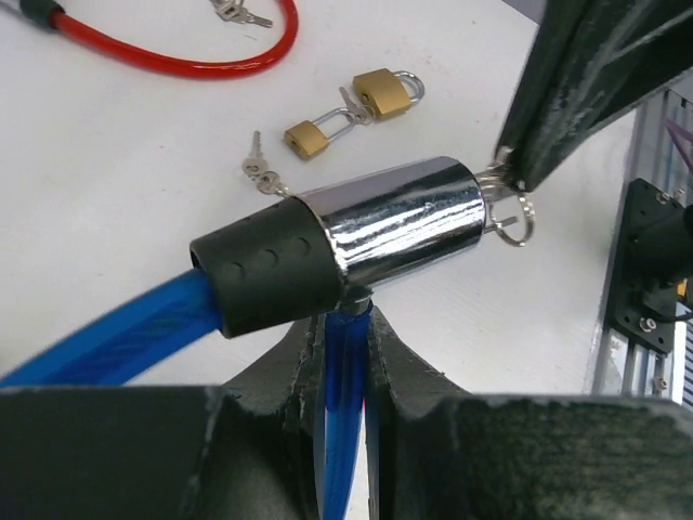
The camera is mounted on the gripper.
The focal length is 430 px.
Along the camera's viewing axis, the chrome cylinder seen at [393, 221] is 8.3 centimetres out.
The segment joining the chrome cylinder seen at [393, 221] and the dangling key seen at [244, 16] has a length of 40.6 centimetres.
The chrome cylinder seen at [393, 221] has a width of 2.2 centimetres.
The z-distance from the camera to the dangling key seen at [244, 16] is 40.1 centimetres.
